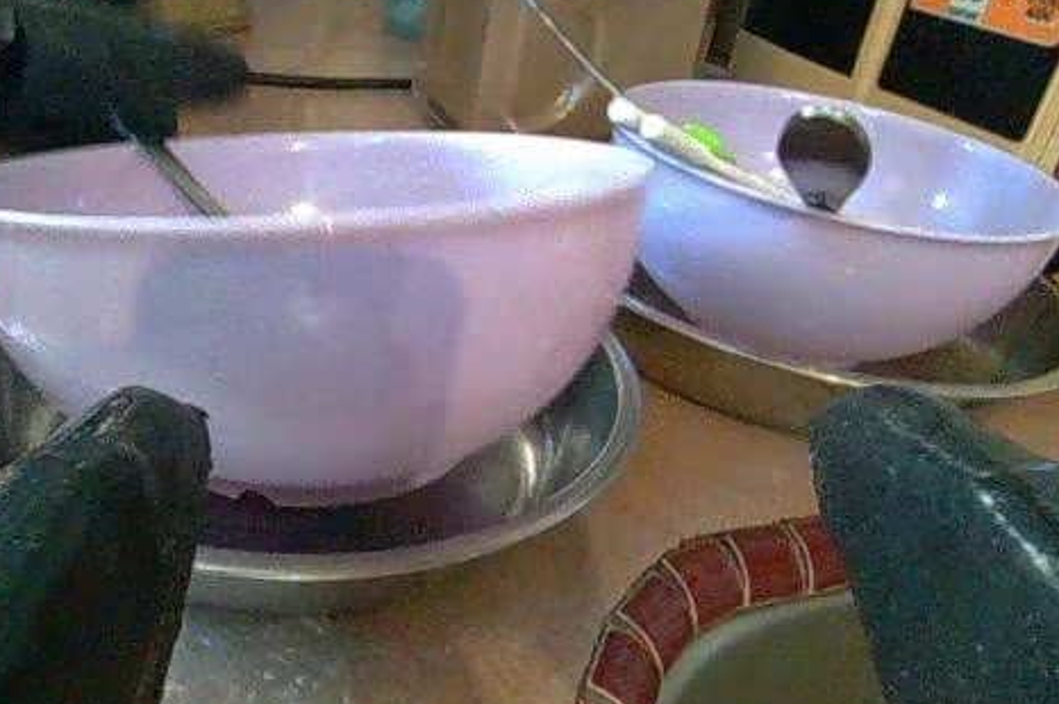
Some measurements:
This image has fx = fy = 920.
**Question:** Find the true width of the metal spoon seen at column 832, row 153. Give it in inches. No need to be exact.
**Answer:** Best guess: 1in.

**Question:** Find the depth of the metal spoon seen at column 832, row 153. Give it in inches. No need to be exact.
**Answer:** Somewhere near 8in.

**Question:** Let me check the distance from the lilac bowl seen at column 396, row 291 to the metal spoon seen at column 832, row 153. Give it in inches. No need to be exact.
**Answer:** roughly 5in

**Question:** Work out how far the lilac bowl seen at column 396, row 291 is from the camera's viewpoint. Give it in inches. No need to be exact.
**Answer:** 5in or so.

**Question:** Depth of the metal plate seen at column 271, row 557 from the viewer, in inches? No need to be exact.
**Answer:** Its depth is about 6in.

